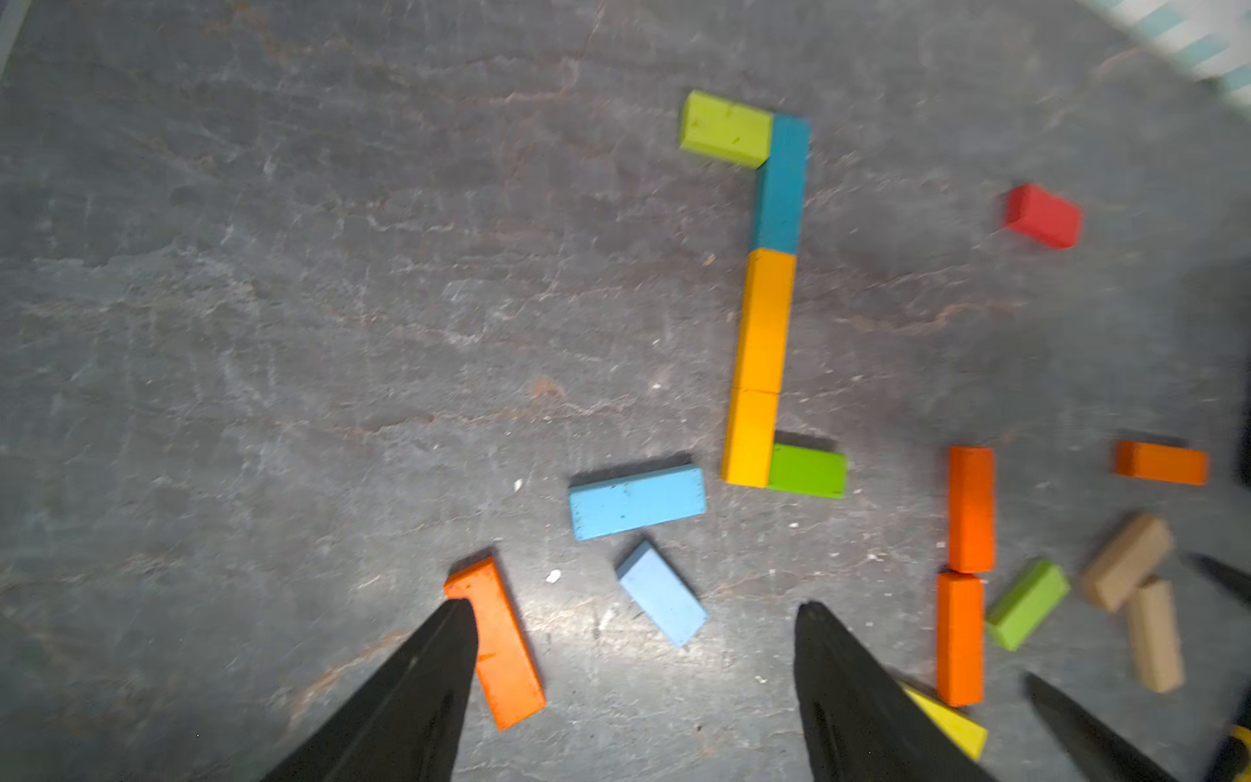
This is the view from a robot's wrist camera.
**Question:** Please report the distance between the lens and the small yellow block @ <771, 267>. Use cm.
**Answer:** 29.9 centimeters

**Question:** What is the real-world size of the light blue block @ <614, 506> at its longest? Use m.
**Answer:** 0.087 meters

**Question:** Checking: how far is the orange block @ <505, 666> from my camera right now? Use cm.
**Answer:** 25.4 centimeters

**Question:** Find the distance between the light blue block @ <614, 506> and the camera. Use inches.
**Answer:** 10.7 inches

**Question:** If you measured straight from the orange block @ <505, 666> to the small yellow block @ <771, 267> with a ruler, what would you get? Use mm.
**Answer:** 287 millimeters

